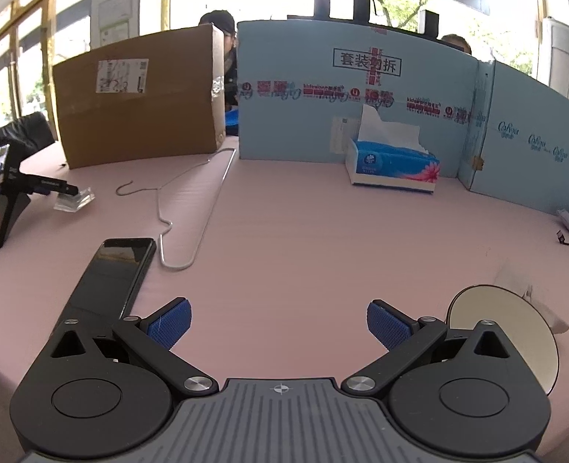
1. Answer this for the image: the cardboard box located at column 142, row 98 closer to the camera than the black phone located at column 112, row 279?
nope
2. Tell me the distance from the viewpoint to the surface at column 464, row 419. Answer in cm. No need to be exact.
Close to 4 centimetres.
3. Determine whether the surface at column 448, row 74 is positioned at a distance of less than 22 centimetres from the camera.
nope
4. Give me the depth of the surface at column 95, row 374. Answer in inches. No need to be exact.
About 2 inches from the camera.
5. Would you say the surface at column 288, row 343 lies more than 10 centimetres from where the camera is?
yep
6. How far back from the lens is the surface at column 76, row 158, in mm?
About 545 millimetres from the camera.
